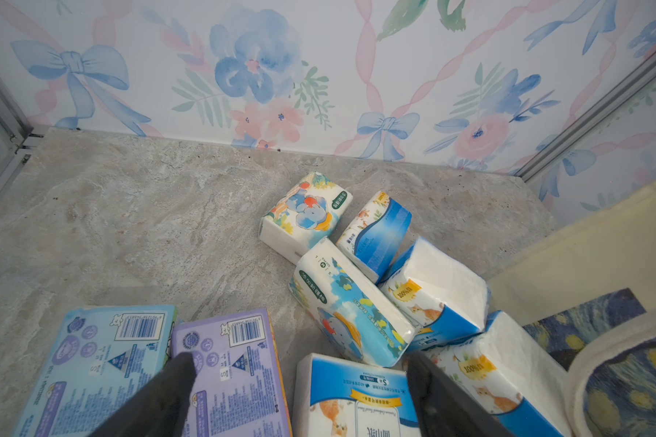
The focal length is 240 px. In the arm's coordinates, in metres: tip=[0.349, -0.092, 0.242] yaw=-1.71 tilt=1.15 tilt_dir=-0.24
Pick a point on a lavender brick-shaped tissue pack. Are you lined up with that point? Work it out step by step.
Lavender brick-shaped tissue pack: pixel (230, 371)
Spot straight below the gripper: (259, 401)
Error right in the picture ≈ -0.030 m
Error up in the picture ≈ 0.022 m
Picture right, in the arm's axes = (cos(yaw), sin(yaw)) = (cos(-1.71), sin(-1.71)) = (-0.139, -0.990)
Picture up, in the arm's axes = (-sin(yaw), cos(yaw)) = (0.990, -0.139)
Move = error right * picture right + error up * picture up = -0.030 * (-0.139, -0.990) + 0.022 * (0.990, -0.139) = (0.026, 0.027) m
Goal = tip + move = (0.349, -0.092) + (0.026, 0.027) = (0.375, -0.065) m
Length of the move = sqrt(0.026^2 + 0.027^2) = 0.037 m
Lined up (within 0.02 m)? 0.037 >= 0.02, so no
